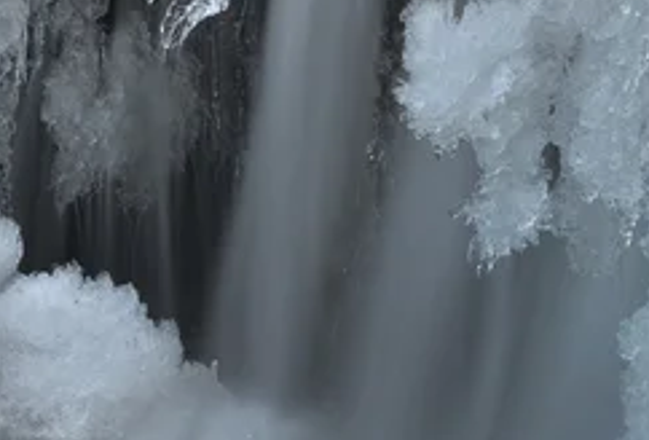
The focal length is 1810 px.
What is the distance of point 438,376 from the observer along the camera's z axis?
291 centimetres

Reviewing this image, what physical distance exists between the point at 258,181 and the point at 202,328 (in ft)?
0.95

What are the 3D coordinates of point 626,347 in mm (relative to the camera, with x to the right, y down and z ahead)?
(390, 165, 2323)

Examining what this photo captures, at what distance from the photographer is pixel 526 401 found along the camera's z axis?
2.82 metres

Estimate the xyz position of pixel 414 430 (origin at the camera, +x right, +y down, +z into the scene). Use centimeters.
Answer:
(15, 34, 293)

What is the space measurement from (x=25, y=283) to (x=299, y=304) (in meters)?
0.48

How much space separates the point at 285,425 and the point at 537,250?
514mm

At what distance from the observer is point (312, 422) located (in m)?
3.00

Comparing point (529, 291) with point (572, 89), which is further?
point (529, 291)

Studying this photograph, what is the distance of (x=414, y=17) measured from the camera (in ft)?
7.58

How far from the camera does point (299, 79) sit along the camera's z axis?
2.95 metres

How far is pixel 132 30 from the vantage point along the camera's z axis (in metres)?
3.07

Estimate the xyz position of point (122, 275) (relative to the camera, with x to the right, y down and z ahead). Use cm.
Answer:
(-36, 10, 322)

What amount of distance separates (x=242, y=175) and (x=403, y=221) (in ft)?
1.01

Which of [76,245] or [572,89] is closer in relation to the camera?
[572,89]

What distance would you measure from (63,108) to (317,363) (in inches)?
23.9

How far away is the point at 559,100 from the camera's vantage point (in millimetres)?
2295

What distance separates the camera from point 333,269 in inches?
120

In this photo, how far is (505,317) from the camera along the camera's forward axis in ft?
9.36

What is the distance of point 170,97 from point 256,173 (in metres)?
0.21
